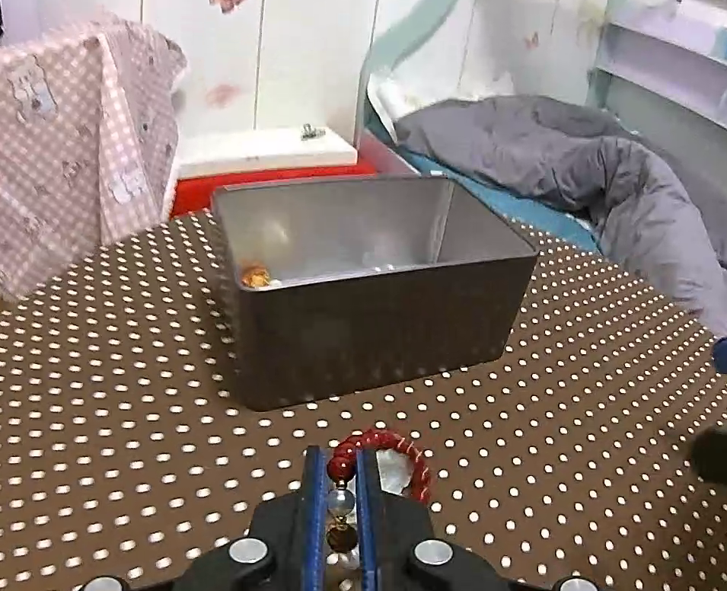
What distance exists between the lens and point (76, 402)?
0.638 feet

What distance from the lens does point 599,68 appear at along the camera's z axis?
1820mm

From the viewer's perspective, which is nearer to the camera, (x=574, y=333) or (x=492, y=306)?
(x=492, y=306)

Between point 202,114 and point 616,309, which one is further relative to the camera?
point 202,114

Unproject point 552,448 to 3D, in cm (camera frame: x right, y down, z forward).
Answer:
(9.3, 7.2, 20.7)

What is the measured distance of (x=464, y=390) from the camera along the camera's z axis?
0.765ft

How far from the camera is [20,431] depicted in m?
0.17

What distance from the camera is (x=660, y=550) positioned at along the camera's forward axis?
16.1 cm

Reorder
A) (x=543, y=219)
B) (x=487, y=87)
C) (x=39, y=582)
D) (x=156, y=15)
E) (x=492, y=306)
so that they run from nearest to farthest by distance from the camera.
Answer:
1. (x=39, y=582)
2. (x=492, y=306)
3. (x=543, y=219)
4. (x=156, y=15)
5. (x=487, y=87)

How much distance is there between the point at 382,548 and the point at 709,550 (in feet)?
0.67

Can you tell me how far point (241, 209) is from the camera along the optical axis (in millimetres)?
243

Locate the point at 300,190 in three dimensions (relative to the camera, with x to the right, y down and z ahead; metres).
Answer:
(-0.034, -0.057, 0.250)

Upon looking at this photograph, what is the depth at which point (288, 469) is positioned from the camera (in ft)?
0.60

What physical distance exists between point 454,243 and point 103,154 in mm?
720

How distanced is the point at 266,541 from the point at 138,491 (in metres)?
0.12

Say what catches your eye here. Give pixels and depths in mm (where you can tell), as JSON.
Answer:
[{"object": "grey duvet", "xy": [604, 179], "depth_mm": 1056}, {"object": "pink checked cloth", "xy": [33, 126], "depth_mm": 673}, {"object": "dark grey box", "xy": [377, 287], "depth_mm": 188}, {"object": "red bead bracelet", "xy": [390, 440]}]

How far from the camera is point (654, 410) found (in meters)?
0.24

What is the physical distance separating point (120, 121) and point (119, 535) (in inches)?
30.79
